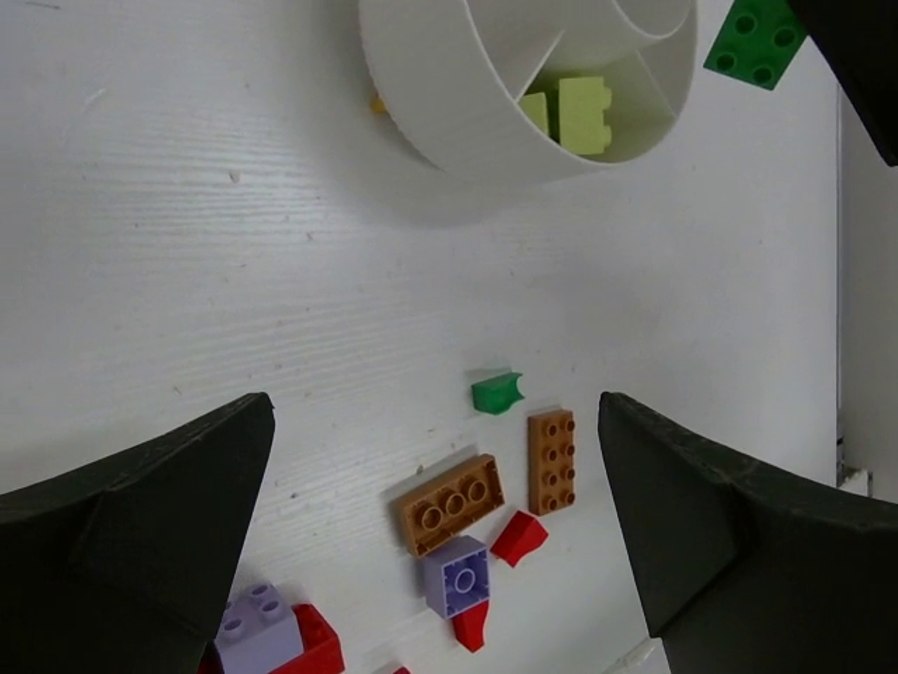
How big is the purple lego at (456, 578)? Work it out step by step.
True span ≈ 3.7 cm
Edges: (451, 541), (461, 612)
Span in pixels = √((461 − 451)² + (612 − 541)²) = 72 px
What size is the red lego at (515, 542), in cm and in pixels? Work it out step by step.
True span ≈ 3.2 cm
Edges: (500, 557), (538, 520)
Span in pixels = √((538 − 500)² + (557 − 520)²) = 53 px
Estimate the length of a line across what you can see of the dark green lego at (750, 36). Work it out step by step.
True span ≈ 3.0 cm
Edges: (724, 24), (793, 57)
Span in pixels = √((793 − 724)² + (57 − 24)²) = 76 px
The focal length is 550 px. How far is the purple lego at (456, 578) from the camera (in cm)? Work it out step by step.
Depth = focal length × true span / span in pixels = 550 × 3.7 / 72 = 28.3 cm
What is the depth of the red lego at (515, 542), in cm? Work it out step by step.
Depth = focal length × true span / span in pixels = 550 × 3.2 / 53 = 33.2 cm
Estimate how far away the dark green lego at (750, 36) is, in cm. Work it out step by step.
Depth = focal length × true span / span in pixels = 550 × 3.0 / 76 = 21.7 cm
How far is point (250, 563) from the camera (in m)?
0.251
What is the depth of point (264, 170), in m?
0.241
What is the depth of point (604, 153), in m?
0.254
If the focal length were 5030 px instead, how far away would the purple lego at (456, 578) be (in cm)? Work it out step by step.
Depth = focal length × true span / span in pixels = 5030 × 3.7 / 72 = 258.5 cm
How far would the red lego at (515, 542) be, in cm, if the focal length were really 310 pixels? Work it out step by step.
Depth = focal length × true span / span in pixels = 310 × 3.2 / 53 = 18.7 cm
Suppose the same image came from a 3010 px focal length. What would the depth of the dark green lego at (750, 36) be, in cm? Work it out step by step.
Depth = focal length × true span / span in pixels = 3010 × 3.0 / 76 = 118.8 cm
